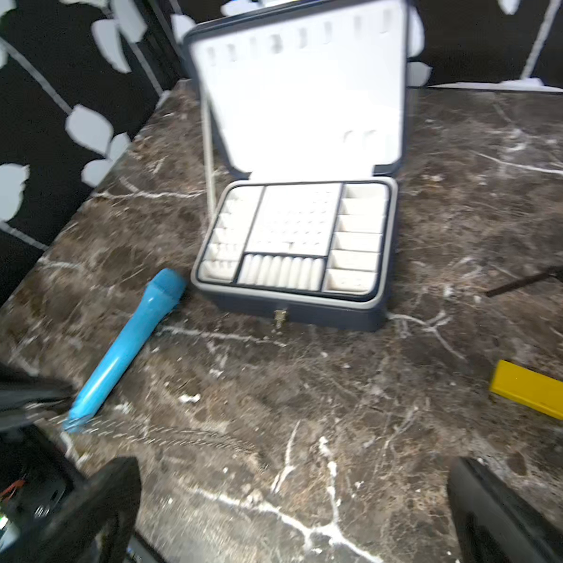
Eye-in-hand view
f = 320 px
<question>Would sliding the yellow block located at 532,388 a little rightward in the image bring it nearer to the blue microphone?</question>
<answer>no</answer>
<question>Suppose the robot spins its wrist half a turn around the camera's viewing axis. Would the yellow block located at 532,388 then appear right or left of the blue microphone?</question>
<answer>left</answer>
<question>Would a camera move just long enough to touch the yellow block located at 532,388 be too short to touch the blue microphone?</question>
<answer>yes</answer>
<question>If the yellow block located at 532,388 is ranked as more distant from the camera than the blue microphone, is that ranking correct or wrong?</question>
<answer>wrong</answer>
